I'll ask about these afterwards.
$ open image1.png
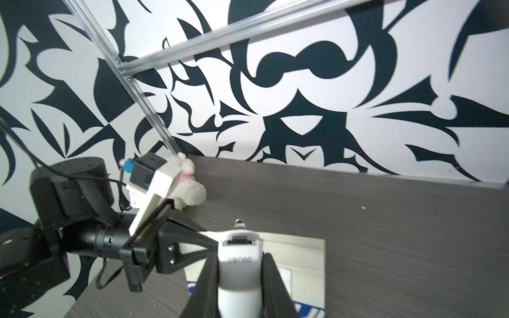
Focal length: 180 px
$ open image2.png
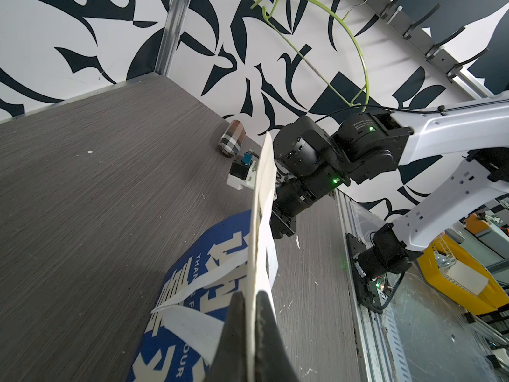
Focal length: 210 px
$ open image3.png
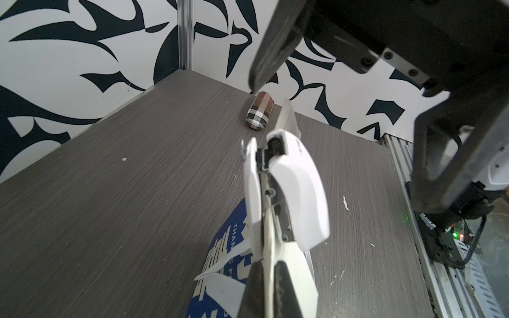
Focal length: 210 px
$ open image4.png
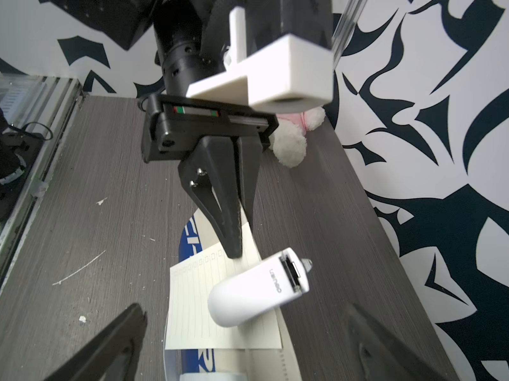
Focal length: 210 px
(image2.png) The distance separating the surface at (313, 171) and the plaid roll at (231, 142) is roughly 31 cm.
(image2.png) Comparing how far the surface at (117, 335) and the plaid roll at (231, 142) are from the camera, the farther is the plaid roll at (231, 142).
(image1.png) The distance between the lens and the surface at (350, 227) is 43 cm.
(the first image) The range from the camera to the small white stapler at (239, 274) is 8 cm.
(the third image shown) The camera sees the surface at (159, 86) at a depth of 60 cm.
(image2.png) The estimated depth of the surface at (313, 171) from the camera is 30 cm.
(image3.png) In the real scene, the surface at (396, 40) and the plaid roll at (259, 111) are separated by 45 cm, point to point.
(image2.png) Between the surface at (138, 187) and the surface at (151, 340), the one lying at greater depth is the surface at (138, 187).
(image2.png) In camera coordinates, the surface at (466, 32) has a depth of 49 cm.
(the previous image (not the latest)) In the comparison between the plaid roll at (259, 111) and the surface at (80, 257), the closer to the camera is the surface at (80, 257).
